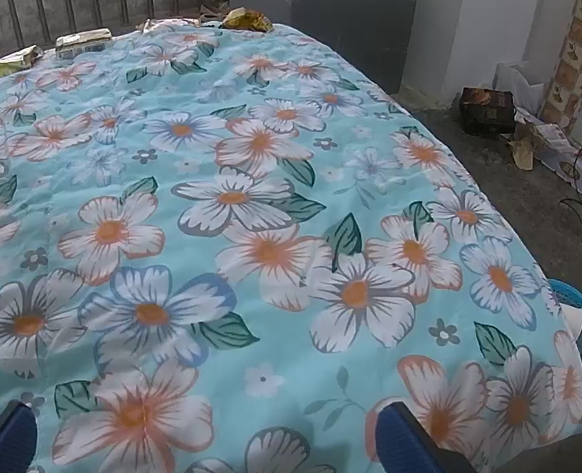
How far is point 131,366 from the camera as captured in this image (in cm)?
18.0

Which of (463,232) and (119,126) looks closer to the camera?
(463,232)

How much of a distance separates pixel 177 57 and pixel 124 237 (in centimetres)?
27.1

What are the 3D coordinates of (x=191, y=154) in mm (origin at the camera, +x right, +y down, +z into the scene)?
(-72, -62, 305)

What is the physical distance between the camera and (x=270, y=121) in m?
0.348

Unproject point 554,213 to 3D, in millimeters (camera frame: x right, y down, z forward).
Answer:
(896, -108, 1217)

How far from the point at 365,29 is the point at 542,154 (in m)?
0.799

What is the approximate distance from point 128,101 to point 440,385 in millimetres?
345

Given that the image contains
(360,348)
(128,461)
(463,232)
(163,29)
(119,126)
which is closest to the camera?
(128,461)

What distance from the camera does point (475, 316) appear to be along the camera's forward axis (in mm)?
232

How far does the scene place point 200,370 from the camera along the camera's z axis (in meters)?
0.182

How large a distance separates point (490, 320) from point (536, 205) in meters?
1.227

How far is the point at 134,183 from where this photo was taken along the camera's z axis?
0.277m

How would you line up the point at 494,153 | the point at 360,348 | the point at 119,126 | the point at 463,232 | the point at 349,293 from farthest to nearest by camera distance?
the point at 494,153 > the point at 119,126 > the point at 463,232 > the point at 349,293 > the point at 360,348

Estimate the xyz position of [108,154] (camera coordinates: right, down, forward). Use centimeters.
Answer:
(-13.8, -6.8, 30.2)

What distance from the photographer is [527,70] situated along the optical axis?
1593 millimetres

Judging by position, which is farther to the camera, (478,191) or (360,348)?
(478,191)

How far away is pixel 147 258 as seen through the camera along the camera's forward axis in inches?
8.99

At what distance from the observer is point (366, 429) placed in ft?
0.568

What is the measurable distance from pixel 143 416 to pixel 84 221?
0.464ft

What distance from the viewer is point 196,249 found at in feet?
0.775

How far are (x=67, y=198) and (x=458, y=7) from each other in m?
1.542
